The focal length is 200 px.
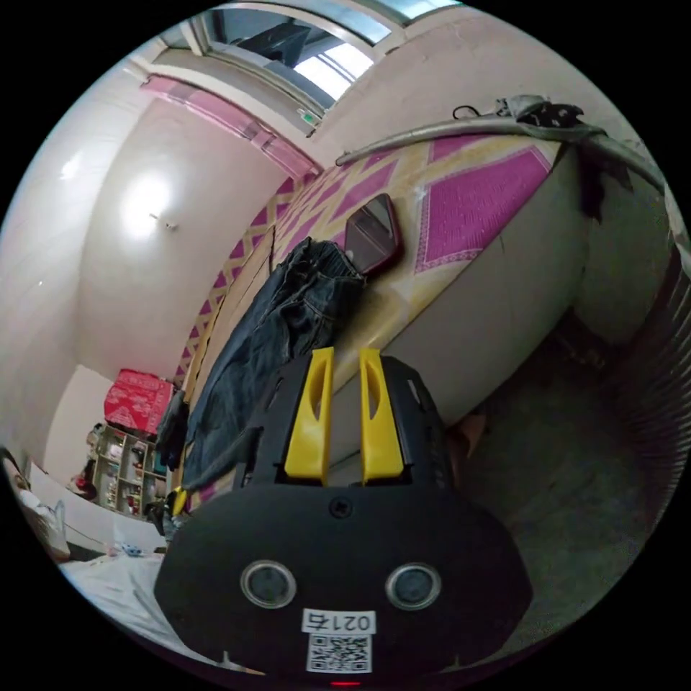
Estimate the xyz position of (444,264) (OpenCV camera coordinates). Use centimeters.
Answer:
(8.7, -7.9, 16.5)

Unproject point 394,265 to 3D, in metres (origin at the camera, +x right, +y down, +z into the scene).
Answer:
(0.051, -0.097, 0.217)

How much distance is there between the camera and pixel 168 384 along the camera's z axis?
8.921 feet

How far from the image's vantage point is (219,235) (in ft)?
5.780

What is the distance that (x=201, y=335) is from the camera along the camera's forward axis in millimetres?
2460

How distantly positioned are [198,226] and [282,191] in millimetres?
999

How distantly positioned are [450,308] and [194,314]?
9.912 ft

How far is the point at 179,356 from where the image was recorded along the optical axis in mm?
2561

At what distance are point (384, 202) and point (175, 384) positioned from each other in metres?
4.195

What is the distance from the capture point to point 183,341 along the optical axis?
242.5 centimetres

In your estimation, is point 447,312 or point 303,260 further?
point 303,260

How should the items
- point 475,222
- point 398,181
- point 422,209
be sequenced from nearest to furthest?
1. point 475,222
2. point 422,209
3. point 398,181

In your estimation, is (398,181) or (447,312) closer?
(447,312)

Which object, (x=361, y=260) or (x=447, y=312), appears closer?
(x=447, y=312)

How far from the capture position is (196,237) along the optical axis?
1670mm

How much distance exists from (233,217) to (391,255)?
2.356 metres

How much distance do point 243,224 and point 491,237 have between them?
2.420 meters

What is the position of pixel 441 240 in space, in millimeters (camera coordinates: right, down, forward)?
(96, -114, 180)

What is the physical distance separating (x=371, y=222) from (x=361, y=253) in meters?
0.071

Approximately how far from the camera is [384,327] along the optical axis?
0.190 m

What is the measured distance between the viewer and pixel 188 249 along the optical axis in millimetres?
1722

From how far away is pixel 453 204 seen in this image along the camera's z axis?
18.6 cm

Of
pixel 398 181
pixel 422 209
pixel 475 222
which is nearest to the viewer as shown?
pixel 475 222
